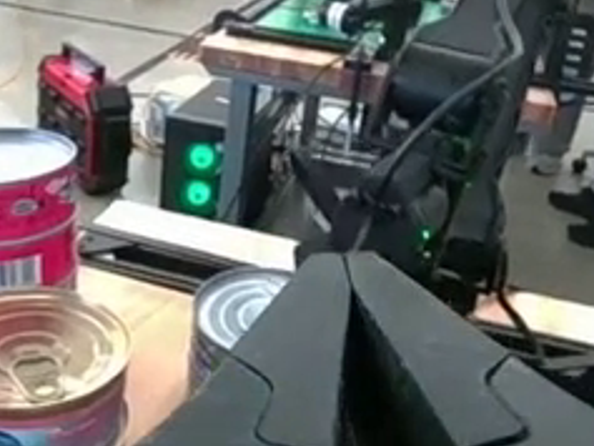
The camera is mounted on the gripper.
Q1. ok so the surface at [46, 281] and the surface at [520, 106], which one is further away from the camera in this shot
Use a full sentence.
A1. Between the surface at [520, 106] and the surface at [46, 281], the one that lies farther from the camera is the surface at [520, 106].

Q2. ok so the surface at [96, 166] and the surface at [271, 18], which one is further away from the camera in this shot
Use a full sentence.
A2. Between the surface at [271, 18] and the surface at [96, 166], the one that lies farther from the camera is the surface at [96, 166].

Q3. ok so the surface at [1, 256] and the surface at [419, 359], which one is further away from the camera in this shot
Use a full sentence.
A3. Between the surface at [419, 359] and the surface at [1, 256], the one that lies farther from the camera is the surface at [1, 256].

Q4. camera to the surface at [477, 432] distance pls
Use a full sentence.
A4. The distance between the lens and the surface at [477, 432] is 6.3 centimetres.

